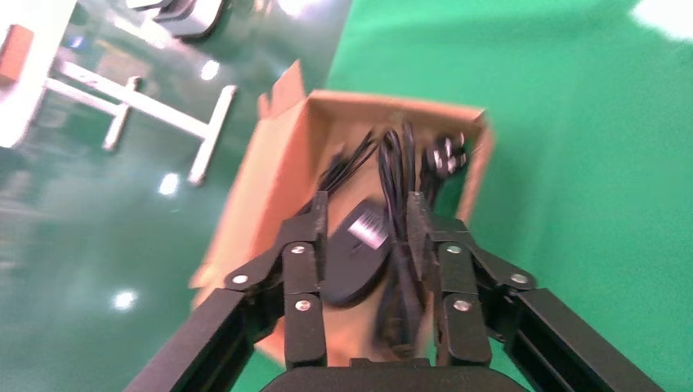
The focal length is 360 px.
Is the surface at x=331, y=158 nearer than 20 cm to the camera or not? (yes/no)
No.

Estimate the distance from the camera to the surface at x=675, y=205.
23.6 cm.

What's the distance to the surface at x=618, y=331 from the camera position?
23.6 cm.

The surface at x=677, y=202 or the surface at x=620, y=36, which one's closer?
The surface at x=677, y=202.

